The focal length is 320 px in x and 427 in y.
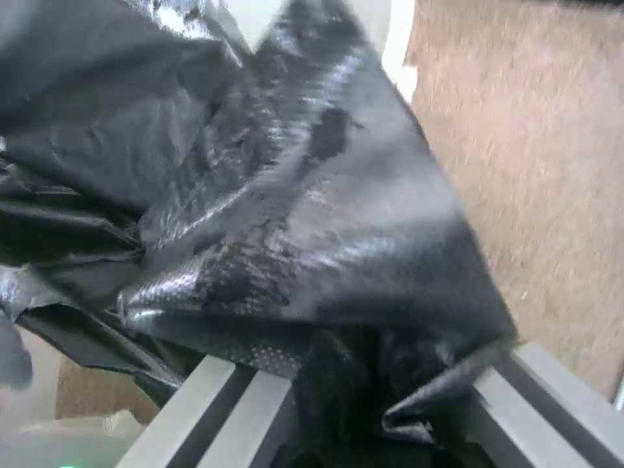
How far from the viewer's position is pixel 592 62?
45.7 centimetres

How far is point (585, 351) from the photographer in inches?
13.61

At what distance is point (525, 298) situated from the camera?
1.201ft
